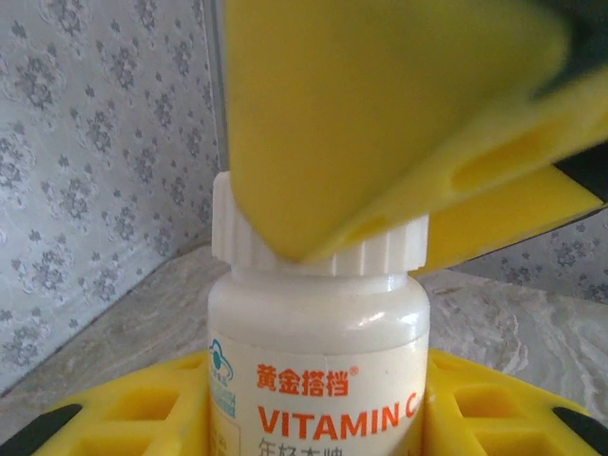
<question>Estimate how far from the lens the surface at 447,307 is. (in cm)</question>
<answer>52.4</answer>
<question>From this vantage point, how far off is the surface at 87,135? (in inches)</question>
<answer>17.3</answer>
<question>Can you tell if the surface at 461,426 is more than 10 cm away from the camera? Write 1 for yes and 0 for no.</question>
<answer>0</answer>
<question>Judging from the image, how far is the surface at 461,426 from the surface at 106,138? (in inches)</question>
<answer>20.1</answer>
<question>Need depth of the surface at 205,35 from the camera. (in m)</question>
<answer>0.595</answer>
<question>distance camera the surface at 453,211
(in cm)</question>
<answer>10.2</answer>
